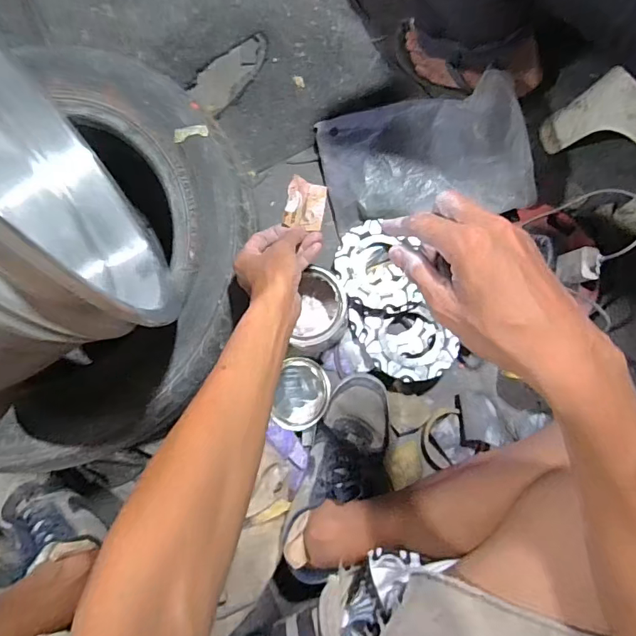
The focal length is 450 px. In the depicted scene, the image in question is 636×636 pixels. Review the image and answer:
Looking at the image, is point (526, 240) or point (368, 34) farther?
point (368, 34)

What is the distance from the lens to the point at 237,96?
72.3 cm

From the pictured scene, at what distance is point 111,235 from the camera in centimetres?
58.9

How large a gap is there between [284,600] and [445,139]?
0.679 m

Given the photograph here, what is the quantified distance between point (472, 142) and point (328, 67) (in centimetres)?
30.2

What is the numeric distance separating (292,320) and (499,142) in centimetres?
39.8

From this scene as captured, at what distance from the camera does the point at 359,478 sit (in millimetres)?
625

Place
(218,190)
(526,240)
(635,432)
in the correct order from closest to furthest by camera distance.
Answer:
(635,432) < (526,240) < (218,190)

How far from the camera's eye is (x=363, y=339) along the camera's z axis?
67.9 centimetres

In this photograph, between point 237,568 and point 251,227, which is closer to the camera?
point 251,227

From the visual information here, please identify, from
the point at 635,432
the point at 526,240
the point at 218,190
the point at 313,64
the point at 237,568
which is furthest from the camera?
the point at 313,64

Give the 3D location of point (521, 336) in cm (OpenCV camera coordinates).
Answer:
(11.7, 0.9, 26.2)

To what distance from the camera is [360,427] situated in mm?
642

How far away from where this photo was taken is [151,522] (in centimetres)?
29.8

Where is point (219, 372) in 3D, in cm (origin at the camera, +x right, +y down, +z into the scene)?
(-8.0, 4.2, 37.8)

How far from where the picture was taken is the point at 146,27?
73.9 centimetres

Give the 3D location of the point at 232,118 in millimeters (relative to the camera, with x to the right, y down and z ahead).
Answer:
(-143, -337, 723)

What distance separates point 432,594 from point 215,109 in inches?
27.81

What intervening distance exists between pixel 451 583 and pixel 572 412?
0.208 meters

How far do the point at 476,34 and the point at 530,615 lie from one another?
61.2 centimetres

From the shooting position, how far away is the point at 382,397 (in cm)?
65.5

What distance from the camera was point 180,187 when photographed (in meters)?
0.565

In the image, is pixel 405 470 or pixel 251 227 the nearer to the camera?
pixel 251 227
